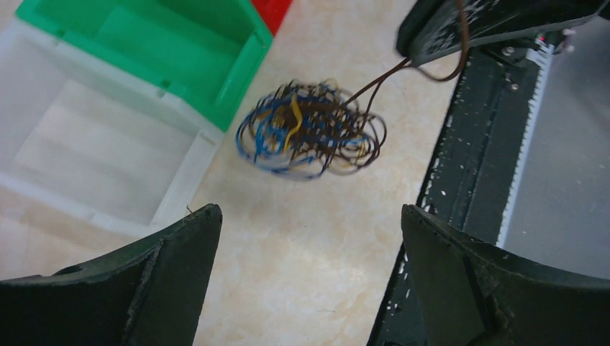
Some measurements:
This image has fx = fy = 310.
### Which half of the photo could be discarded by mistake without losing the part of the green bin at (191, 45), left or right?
right

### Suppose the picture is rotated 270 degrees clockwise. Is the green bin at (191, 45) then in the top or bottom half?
bottom

